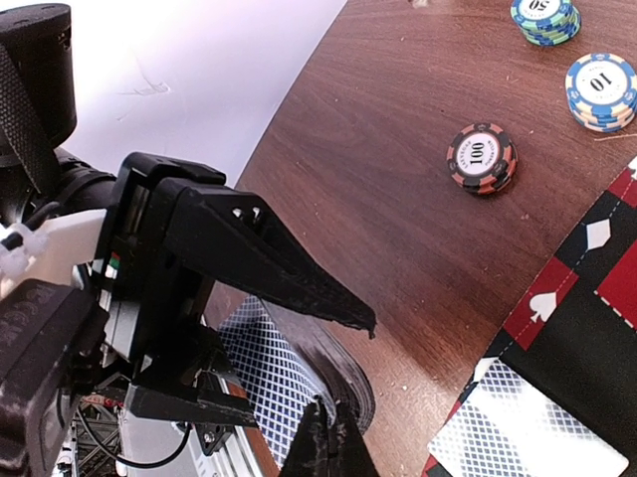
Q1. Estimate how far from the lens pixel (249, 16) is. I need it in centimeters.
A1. ~36.4 centimeters

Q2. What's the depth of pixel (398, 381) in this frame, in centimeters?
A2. ~18.1 centimeters

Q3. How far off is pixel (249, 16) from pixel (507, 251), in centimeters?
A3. ~40.5 centimeters

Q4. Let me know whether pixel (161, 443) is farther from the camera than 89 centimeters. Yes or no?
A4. no

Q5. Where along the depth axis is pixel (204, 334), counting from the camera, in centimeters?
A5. ~16.0 centimeters

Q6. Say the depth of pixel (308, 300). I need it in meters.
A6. ~0.110 meters

